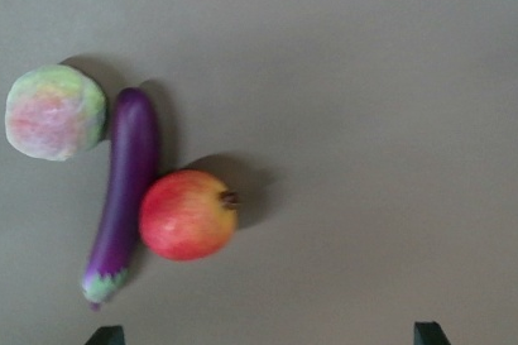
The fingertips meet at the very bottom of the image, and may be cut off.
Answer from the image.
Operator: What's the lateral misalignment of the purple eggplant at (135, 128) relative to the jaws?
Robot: 11.8 cm left, more or less.
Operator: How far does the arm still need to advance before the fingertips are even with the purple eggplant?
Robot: It's 22.9 cm.
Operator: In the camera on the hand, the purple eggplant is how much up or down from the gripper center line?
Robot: Move 5.5 cm up.
